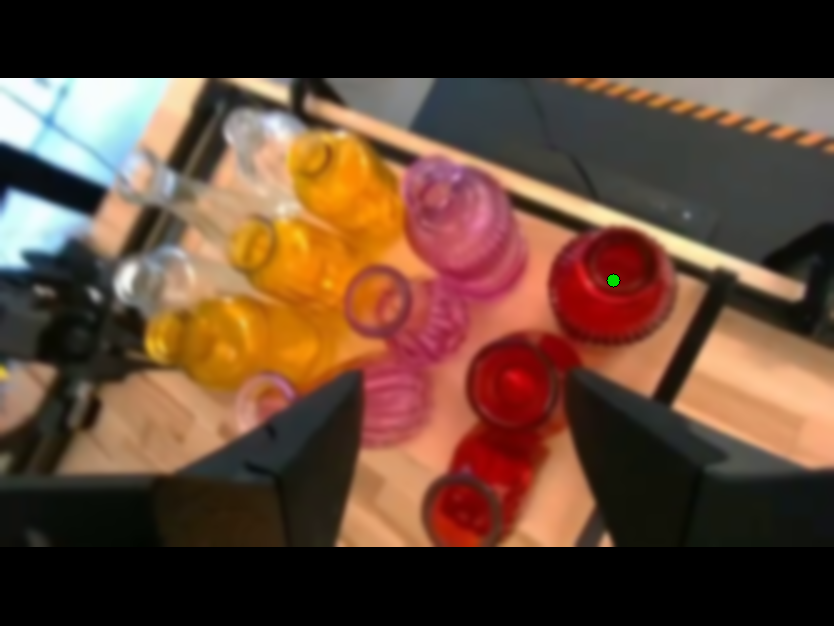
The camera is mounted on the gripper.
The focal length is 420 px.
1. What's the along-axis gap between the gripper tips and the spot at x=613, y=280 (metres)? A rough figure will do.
0.07 m
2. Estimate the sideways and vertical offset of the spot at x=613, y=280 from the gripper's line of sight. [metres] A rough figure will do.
0.06 m to the right, then 0.01 m up
